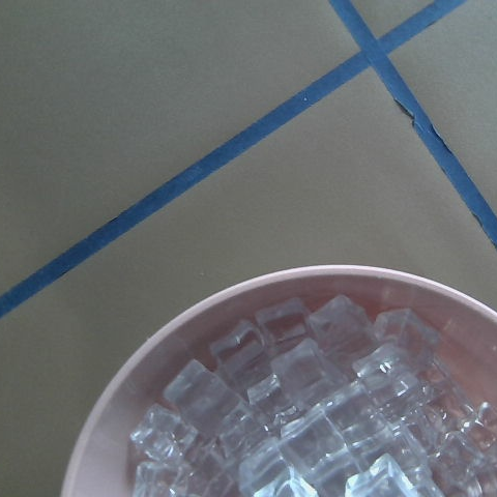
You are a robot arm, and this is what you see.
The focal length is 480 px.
Determine the physical width of the ice at (162, 435).
Around 1.0in.
Give an estimate of the distance between the pink bowl at (495, 361) and the ice at (162, 435).
Around 5.8in.
Tell me how far into the scene the pink bowl sits, measured from the camera.
Around 8.0in.
